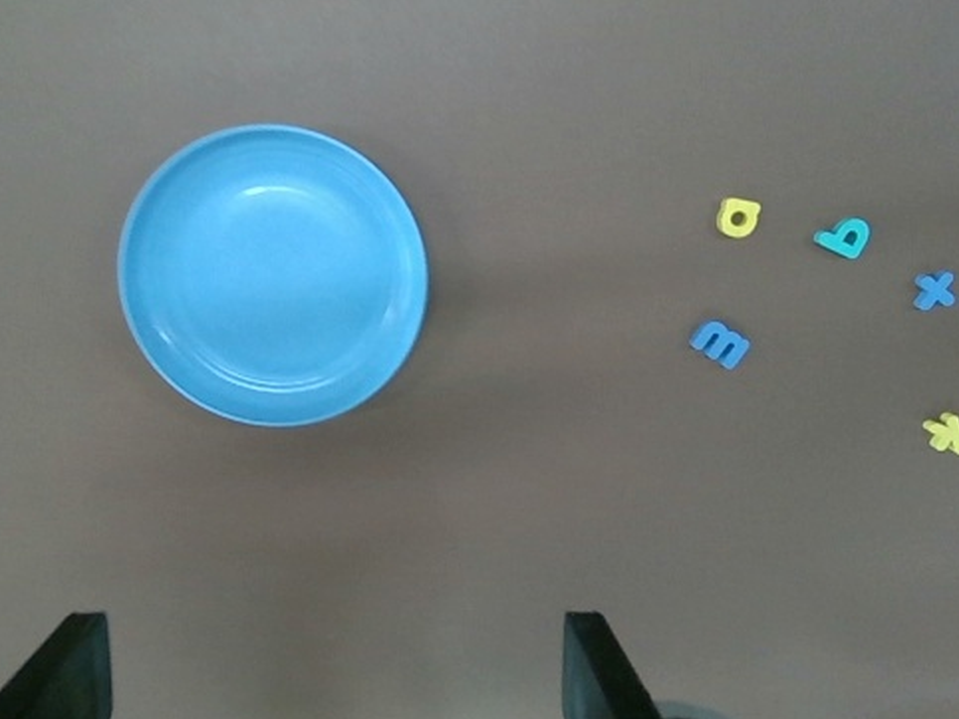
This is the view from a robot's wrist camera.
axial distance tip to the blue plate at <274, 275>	36 cm
